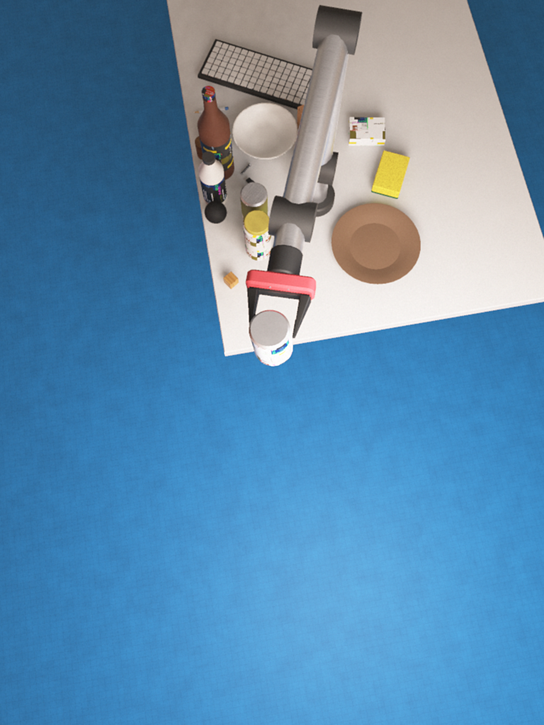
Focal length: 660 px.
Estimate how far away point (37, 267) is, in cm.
255.7
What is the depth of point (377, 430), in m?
2.366
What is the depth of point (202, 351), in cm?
245.5
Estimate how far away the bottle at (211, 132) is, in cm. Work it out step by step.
Real size ≈ 7.1 cm
Endpoints: (199, 134), (229, 131)
Apparent size = √((229 − 199)² + (134 − 131)²) = 30 px
Depth = focal length × real size ÷ apparent size = 660 × 7.1 ÷ 30 = 156.2 cm
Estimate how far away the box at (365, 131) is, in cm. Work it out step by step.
Real size ≈ 9.5 cm
Endpoints: (348, 131), (384, 131)
Apparent size = 384 − 348 = 36 px
Depth = focal length × real size ÷ apparent size = 660 × 9.5 ÷ 36 = 174.2 cm
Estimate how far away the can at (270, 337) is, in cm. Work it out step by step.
Real size ≈ 6.9 cm
Endpoints: (251, 340), (290, 334)
Apparent size = √((290 − 251)² + (340 − 334)²) = 39 px
Depth = focal length × real size ÷ apparent size = 660 × 6.9 ÷ 39 = 116.8 cm
